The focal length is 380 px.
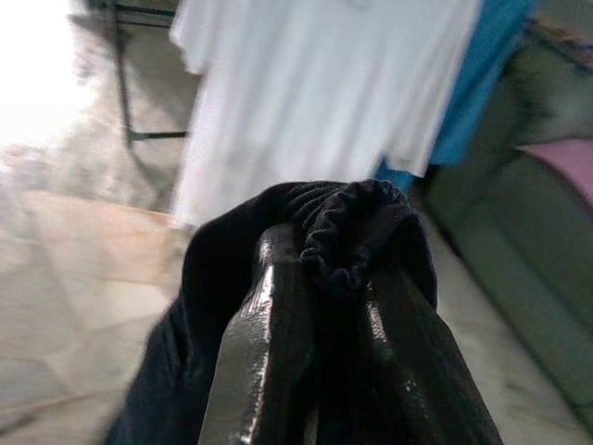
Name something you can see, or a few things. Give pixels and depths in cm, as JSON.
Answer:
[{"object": "black garment", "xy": [315, 232], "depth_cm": 7.2}, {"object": "white T-shirt", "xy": [315, 83], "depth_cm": 60.7}]

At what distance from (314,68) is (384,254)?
1.901ft

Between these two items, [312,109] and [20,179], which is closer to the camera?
[312,109]

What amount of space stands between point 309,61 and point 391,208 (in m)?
0.57

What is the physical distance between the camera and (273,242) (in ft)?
0.26

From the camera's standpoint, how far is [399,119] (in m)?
0.64

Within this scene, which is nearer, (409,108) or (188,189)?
(409,108)

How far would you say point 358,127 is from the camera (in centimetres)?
63.4

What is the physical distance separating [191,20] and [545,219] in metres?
0.84

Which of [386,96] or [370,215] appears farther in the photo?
[386,96]

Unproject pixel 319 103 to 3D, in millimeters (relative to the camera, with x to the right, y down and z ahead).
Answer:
(32, -195, 622)

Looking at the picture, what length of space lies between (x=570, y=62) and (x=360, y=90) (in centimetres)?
58.4

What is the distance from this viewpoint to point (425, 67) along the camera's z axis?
0.59 metres

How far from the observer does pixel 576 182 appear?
2.576 feet

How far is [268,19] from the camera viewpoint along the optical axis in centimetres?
57.3

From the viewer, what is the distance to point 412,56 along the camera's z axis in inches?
22.62

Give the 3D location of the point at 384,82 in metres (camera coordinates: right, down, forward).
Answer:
(0.132, -0.217, 0.592)

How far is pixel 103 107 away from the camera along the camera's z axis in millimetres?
1047
